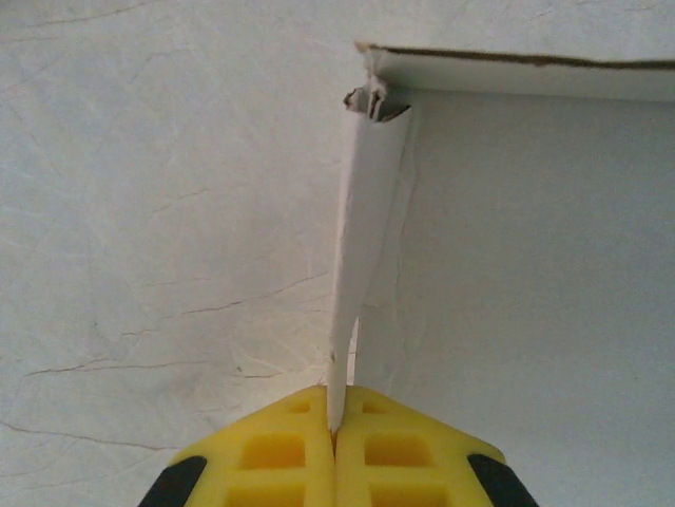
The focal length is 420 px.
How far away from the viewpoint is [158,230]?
0.396 feet

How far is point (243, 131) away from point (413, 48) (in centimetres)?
6.0

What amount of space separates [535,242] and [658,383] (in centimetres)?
7.0

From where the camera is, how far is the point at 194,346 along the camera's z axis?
12.3 cm

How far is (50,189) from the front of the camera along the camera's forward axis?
11.6 centimetres

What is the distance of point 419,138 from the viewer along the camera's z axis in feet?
0.431

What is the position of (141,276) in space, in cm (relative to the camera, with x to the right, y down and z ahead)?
(-5.5, 0.6, 12.0)

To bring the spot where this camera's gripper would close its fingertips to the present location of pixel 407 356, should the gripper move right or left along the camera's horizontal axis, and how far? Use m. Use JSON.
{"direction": "right", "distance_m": 0.024}

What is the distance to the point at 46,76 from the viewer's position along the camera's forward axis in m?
0.116

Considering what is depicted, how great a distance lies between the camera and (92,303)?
0.118 meters

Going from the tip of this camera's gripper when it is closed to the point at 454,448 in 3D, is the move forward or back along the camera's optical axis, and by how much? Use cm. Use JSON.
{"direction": "back", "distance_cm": 2.8}

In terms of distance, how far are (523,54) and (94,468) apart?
183 millimetres

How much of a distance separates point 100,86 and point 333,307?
94 millimetres

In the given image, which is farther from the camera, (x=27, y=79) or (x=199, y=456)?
(x=27, y=79)

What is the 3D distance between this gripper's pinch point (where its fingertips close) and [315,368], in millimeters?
36

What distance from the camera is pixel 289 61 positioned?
0.411 ft

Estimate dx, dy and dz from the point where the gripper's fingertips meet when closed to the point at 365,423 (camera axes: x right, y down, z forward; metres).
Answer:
(0.005, -0.005, -0.020)

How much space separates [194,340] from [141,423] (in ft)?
0.093

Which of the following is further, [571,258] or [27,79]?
[571,258]

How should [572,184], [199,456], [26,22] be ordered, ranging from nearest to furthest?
[199,456] < [26,22] < [572,184]

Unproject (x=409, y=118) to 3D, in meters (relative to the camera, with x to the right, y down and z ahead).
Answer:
(0.025, -0.043, 0.132)

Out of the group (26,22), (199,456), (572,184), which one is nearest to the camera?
(199,456)

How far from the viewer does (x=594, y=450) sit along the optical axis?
0.467 ft

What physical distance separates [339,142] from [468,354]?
0.262 feet

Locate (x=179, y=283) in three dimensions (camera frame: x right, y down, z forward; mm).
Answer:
(-45, 8, 122)

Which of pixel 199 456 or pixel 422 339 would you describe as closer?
pixel 199 456

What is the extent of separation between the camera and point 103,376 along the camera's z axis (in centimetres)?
11.9
